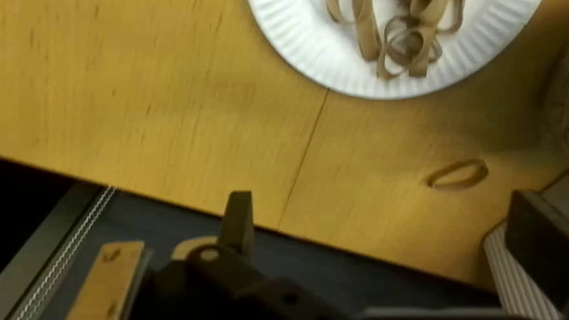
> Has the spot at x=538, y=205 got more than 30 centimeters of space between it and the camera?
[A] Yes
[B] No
B
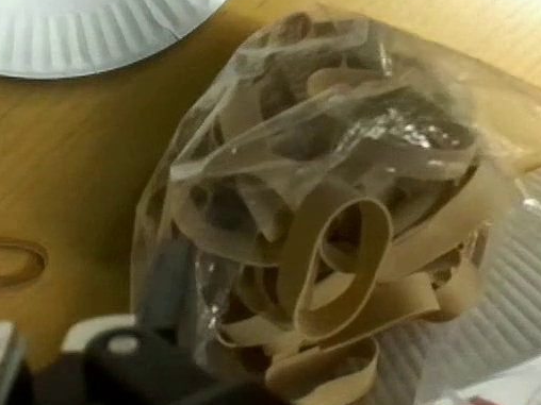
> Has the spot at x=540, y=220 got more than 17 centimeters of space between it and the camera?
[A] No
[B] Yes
B
